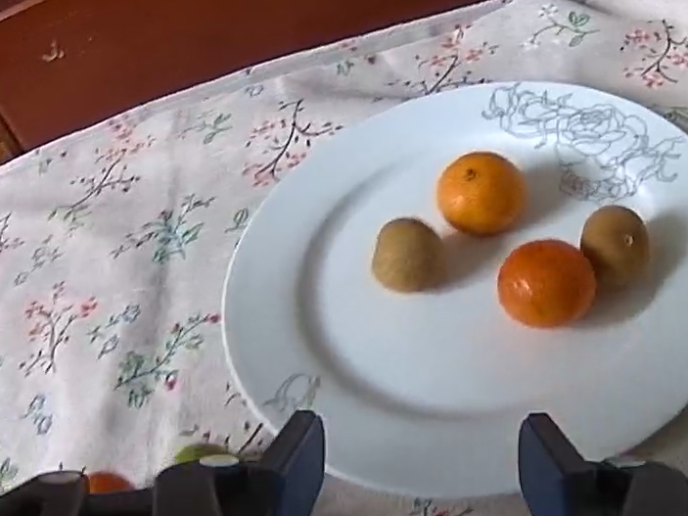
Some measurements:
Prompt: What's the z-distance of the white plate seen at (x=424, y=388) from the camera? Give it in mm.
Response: 253 mm.

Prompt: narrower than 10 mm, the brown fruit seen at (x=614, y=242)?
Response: No.

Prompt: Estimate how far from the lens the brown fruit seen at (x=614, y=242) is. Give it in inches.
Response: 9.7 in.

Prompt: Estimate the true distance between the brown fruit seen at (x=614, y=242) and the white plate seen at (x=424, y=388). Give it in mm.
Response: 83 mm.

